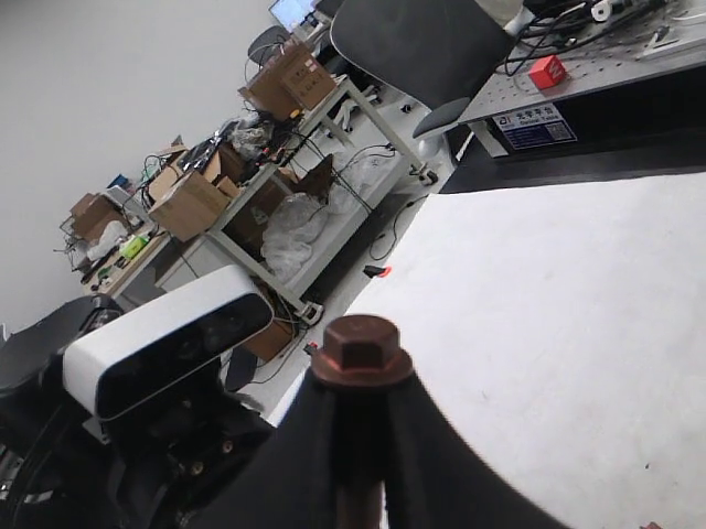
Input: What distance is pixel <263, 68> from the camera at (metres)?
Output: Approx. 2.36 m
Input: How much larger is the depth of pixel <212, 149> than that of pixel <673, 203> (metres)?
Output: Approx. 1.84 m
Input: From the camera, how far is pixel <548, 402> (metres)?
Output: Approx. 0.46 m
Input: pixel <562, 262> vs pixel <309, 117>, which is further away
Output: Pixel <309, 117>
